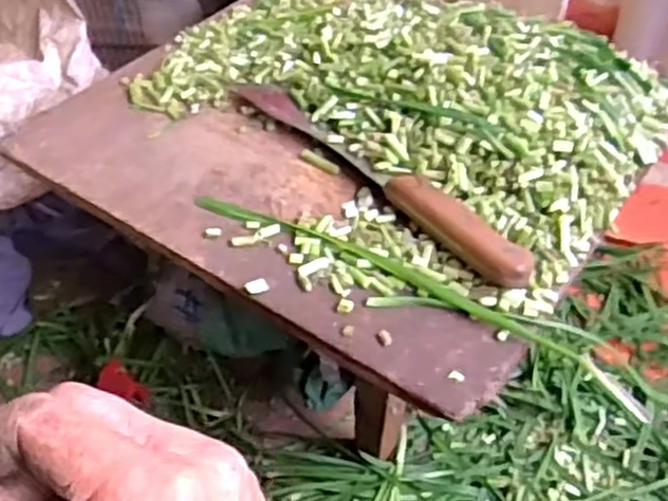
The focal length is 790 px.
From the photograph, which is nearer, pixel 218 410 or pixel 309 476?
pixel 309 476

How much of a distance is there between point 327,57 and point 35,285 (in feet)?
1.85

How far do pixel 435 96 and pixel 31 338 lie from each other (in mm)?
606

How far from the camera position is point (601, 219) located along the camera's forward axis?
0.56 metres

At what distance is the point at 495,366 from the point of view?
0.48 m

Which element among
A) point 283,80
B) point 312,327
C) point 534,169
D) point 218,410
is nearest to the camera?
point 312,327

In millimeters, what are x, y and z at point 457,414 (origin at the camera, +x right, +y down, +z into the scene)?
(72, 96, 463)

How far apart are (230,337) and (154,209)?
139 mm

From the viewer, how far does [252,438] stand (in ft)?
2.79

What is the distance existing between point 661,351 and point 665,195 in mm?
250

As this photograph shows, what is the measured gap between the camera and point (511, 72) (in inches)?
24.02

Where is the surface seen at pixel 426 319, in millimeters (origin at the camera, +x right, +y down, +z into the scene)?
(59, 44, 503)

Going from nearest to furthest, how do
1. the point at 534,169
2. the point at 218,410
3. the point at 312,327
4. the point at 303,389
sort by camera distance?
the point at 312,327
the point at 534,169
the point at 303,389
the point at 218,410

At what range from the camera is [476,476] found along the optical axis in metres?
0.80

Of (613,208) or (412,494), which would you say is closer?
(613,208)

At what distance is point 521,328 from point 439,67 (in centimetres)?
22.6

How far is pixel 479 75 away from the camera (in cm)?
60.2

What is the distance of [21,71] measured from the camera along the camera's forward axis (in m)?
0.86

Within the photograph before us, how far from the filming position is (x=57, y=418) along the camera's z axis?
0.676 feet

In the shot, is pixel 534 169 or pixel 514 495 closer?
pixel 534 169

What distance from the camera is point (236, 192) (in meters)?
0.58

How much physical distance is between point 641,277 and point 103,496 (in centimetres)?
88.6

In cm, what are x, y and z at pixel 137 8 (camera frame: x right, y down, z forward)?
(-23.0, -28.4, 92.7)
